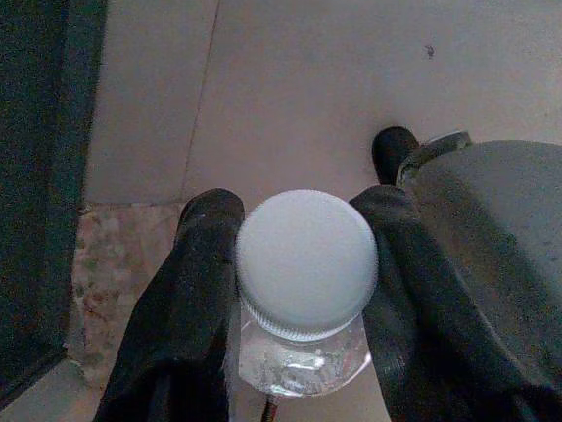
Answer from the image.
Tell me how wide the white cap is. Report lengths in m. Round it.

0.03

